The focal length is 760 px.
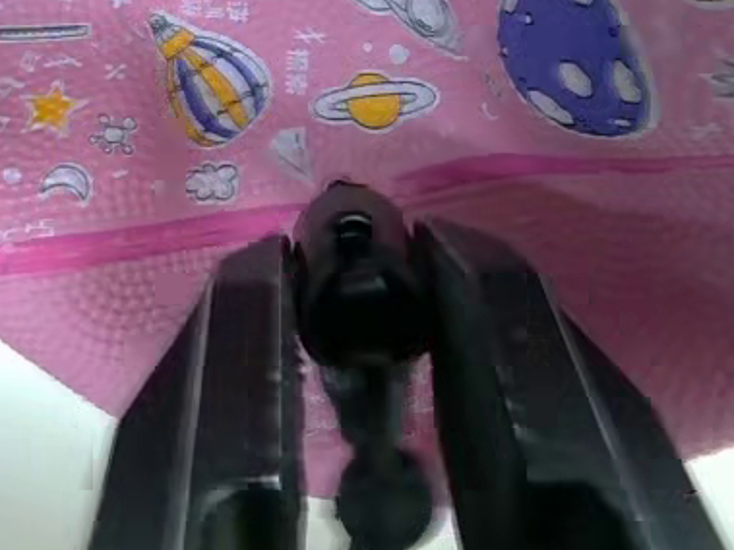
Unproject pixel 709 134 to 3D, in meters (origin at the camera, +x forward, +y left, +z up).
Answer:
(0.084, -0.037, 0.015)

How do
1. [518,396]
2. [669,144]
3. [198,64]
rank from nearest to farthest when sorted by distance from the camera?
[518,396] → [669,144] → [198,64]

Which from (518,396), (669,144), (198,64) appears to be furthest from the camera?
(198,64)

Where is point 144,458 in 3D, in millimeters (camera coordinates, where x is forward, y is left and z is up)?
(62, 19, -15)

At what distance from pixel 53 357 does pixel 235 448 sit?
0.07 meters

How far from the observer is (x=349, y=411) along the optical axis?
0.319ft

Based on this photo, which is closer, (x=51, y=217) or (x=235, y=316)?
(x=235, y=316)

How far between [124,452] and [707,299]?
6.8cm

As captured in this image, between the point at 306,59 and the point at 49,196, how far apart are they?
4.7 centimetres

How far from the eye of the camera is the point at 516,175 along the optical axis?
4.12 inches

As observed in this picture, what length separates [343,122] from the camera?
11.3 centimetres

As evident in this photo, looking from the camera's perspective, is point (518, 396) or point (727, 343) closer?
point (518, 396)

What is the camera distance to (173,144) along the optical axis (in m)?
0.12

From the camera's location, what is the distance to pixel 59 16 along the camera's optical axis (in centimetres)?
10.9

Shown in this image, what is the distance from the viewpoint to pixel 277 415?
66 millimetres

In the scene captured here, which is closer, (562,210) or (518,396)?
(518,396)

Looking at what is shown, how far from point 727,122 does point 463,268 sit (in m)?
0.03

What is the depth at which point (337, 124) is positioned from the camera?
0.372 feet

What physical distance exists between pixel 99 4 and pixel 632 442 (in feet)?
0.31

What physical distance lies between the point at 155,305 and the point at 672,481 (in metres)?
0.08

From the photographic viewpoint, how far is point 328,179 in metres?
0.12

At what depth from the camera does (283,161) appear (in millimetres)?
117

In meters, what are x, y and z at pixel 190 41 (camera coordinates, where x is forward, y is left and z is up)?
(0.111, 0.027, 0.036)
